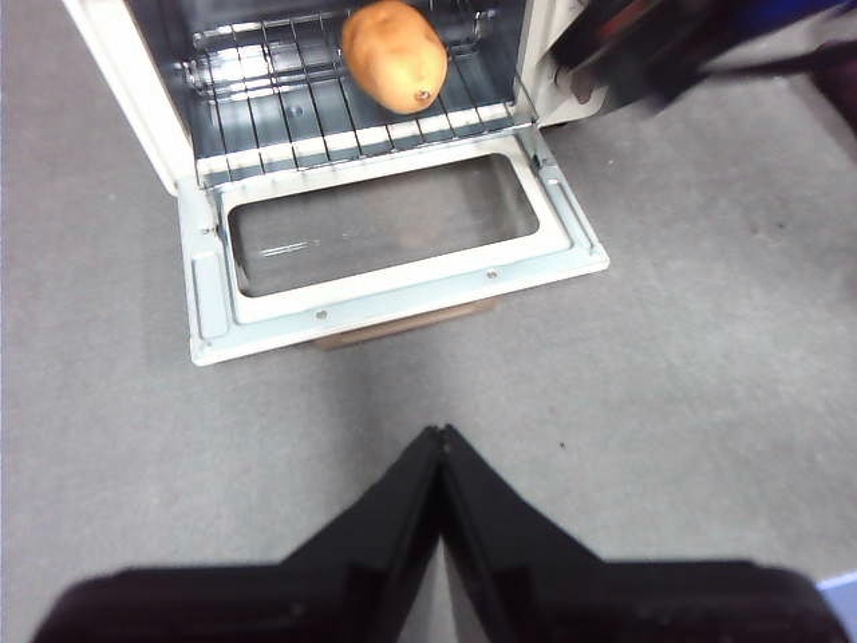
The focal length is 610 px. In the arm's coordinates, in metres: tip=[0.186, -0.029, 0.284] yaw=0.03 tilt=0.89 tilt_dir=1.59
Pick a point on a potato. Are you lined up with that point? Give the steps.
Potato: pixel (395, 56)
Spot straight below the gripper: (437, 612)
Gap right in the picture ≈ -0.025 m
Gap up in the picture ≈ 0.324 m
Picture right, in the arm's axes = (cos(yaw), sin(yaw)) = (cos(0.03), sin(0.03)) = (1.000, 0.030)
Picture up, in the arm's axes = (-sin(yaw), cos(yaw)) = (-0.030, 1.000)
Move = gap right × picture right + gap up × picture up = -0.025 × (1.000, 0.030) + 0.324 × (-0.030, 1.000) = (-0.035, 0.323) m
New position = tip + move = (0.186, -0.029) + (-0.035, 0.323) = (0.151, 0.294) m
Length of the move = √((-0.035)² + 0.323²) = 0.325 m
Lined up (within 0.02 m)? 0.325 ≥ 0.02, so no
